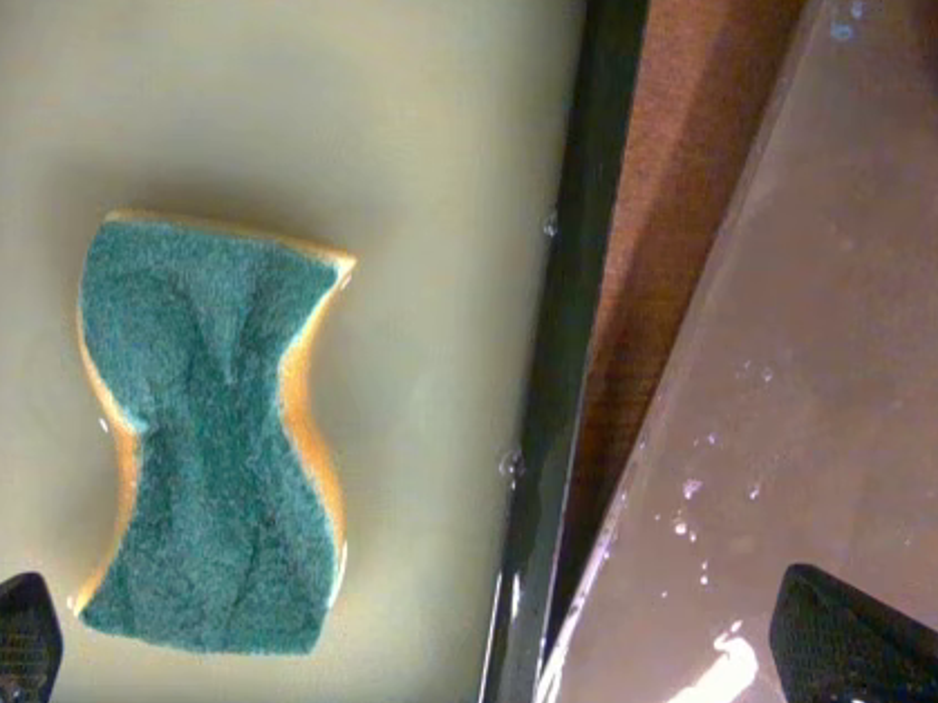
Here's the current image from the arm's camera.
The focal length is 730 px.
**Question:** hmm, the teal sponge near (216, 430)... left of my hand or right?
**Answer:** left

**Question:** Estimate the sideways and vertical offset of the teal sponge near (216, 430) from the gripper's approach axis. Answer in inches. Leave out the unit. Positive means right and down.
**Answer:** -2.1, 1.2

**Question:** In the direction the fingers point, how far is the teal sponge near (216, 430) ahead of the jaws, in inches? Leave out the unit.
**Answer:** 3.7

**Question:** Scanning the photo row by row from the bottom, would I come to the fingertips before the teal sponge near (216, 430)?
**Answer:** yes

